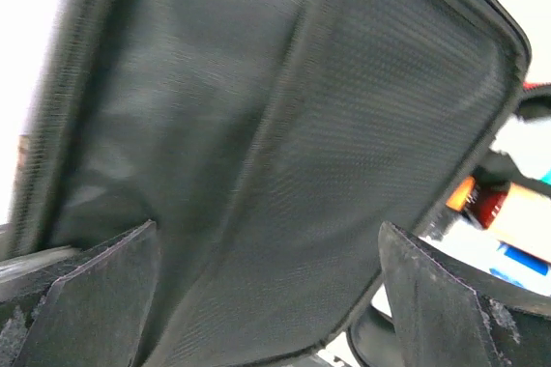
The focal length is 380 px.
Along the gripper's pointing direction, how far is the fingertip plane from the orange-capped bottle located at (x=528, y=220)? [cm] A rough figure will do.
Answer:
7 centimeters.
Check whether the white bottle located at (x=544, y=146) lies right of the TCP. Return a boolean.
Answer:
True
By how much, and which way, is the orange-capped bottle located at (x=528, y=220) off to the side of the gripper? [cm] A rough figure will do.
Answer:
Maybe 18 centimeters right.
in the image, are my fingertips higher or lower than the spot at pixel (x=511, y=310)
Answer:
The fingertips are higher in the image.
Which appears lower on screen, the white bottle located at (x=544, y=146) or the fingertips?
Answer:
In the picture, the fingertips appear lower than the white bottle located at (x=544, y=146).
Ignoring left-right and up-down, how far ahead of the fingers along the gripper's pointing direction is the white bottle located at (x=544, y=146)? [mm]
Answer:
About 106 millimeters, forward only.
